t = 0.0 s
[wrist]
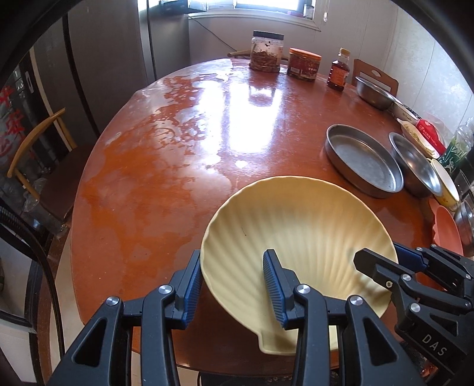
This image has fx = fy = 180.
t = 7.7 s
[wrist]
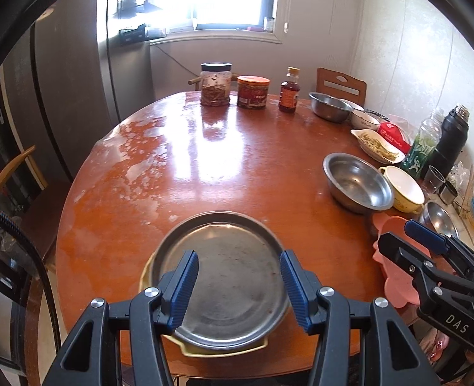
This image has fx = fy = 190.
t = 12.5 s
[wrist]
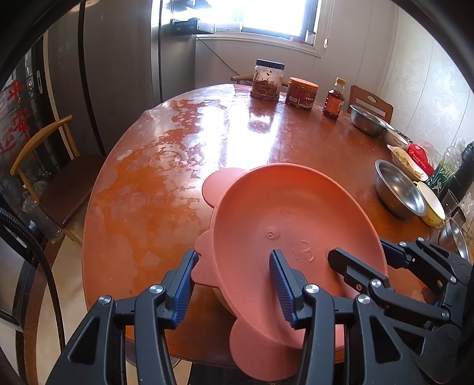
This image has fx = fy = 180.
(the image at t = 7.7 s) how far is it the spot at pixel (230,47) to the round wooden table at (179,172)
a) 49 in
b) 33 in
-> a)
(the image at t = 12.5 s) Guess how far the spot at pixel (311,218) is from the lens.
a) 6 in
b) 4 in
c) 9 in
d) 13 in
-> a)
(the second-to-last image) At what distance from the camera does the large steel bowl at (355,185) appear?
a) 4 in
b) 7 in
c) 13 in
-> c)
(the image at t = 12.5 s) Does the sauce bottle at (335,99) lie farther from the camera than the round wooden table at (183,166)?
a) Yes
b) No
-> a)
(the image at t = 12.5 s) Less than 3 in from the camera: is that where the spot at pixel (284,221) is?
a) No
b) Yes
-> a)
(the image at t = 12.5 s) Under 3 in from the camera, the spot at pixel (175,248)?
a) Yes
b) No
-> b)
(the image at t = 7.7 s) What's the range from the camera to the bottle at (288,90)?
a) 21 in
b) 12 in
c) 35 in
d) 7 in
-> a)
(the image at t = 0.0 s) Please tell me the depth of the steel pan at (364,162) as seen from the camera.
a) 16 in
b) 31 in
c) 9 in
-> c)
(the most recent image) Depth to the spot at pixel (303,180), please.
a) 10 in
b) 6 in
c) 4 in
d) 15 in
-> b)
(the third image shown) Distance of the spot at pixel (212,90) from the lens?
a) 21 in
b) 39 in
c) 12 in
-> a)
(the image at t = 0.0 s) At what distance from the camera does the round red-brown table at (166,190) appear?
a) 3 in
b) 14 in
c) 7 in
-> c)
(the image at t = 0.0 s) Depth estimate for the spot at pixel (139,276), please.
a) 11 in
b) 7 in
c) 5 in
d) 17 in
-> c)
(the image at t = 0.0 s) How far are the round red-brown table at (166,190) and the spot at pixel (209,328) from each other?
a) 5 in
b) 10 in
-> a)
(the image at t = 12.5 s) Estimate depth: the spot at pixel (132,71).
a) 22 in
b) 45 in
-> a)
